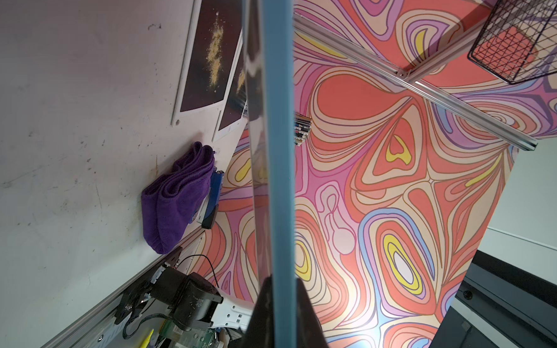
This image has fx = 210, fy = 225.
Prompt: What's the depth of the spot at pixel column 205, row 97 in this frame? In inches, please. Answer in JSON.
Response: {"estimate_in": 13.6}

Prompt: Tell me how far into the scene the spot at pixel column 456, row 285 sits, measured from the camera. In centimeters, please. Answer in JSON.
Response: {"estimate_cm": 76.4}

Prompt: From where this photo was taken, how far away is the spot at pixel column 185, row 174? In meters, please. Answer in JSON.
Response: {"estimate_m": 0.344}

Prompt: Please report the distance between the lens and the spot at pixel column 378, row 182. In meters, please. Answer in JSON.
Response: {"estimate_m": 0.759}

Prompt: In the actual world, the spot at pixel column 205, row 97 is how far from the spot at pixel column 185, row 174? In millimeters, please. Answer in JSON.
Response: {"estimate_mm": 122}

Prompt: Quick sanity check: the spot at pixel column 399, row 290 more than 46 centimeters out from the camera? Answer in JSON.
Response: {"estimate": true}

